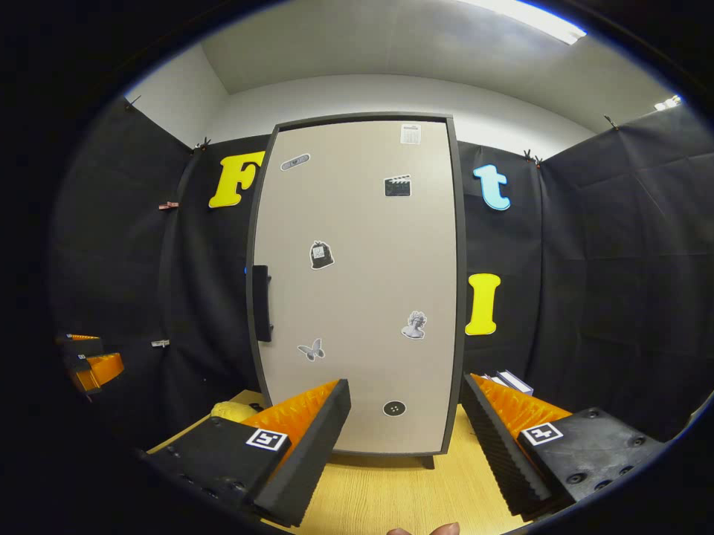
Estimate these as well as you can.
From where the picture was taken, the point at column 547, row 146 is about 115.5 cm away.
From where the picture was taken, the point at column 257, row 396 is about 76.4 cm away.
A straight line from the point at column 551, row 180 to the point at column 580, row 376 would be 128.0 cm long.
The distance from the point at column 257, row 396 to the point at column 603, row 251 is 163.8 cm.
